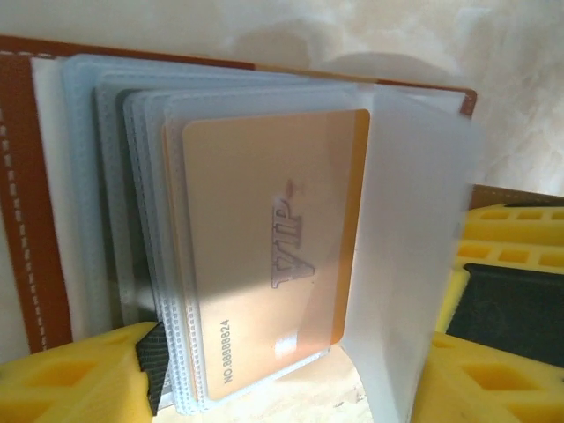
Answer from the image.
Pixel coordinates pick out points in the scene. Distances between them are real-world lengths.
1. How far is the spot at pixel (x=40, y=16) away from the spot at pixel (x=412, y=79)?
11.6 cm
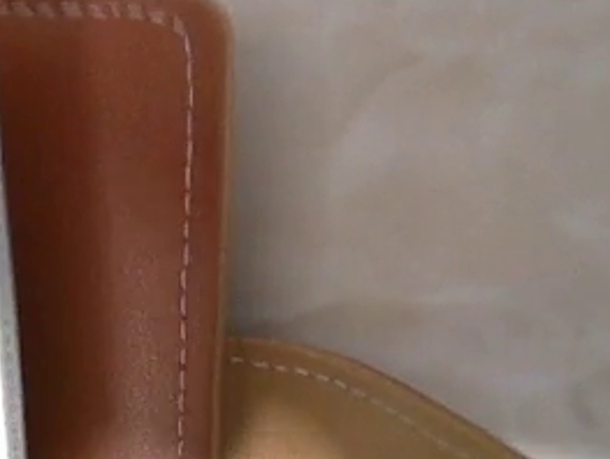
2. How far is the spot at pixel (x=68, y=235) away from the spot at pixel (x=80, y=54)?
2.1 cm
